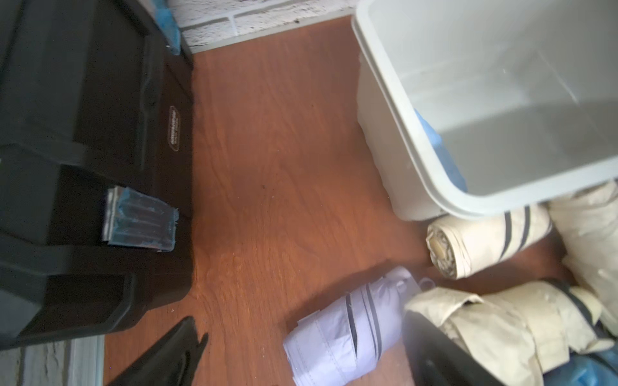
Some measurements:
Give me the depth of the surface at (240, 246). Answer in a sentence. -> The distance between the lens and the surface at (240, 246) is 29.8 centimetres.
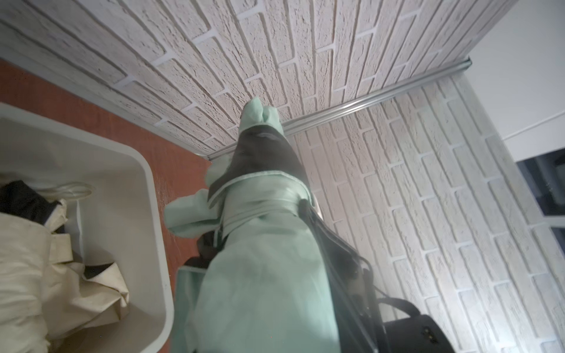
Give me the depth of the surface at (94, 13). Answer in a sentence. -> The distance between the lens and the surface at (94, 13) is 28.7 centimetres.
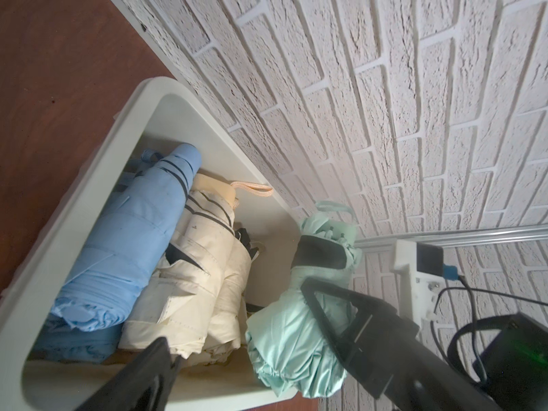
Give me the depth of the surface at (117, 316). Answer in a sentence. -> The distance between the lens and the surface at (117, 316) is 13.8 centimetres.
